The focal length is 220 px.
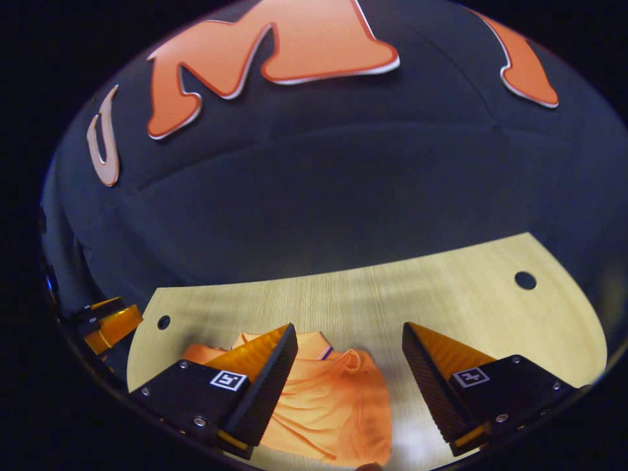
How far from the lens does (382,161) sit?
247 mm

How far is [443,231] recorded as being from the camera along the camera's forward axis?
32.9 centimetres

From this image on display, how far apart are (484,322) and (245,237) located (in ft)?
1.458

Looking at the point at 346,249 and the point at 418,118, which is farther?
the point at 346,249

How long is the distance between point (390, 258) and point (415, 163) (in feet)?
0.716

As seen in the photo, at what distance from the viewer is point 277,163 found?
0.856ft

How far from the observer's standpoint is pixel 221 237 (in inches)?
14.47

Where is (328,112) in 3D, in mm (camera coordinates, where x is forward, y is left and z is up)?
(207, -11, 162)

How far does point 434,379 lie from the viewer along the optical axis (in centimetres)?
6.4

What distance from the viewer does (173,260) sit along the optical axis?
1.442 feet

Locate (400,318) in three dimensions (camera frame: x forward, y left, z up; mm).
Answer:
(303, -139, -157)

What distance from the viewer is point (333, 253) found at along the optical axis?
383 mm

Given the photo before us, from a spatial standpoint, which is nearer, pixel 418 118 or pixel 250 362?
pixel 250 362

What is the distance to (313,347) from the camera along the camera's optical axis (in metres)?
0.298

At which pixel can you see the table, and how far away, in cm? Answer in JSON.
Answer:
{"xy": [460, 308], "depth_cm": 27.2}

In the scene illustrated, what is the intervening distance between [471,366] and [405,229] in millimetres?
294

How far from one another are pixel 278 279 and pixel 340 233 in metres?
0.203

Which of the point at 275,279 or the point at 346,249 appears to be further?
the point at 275,279
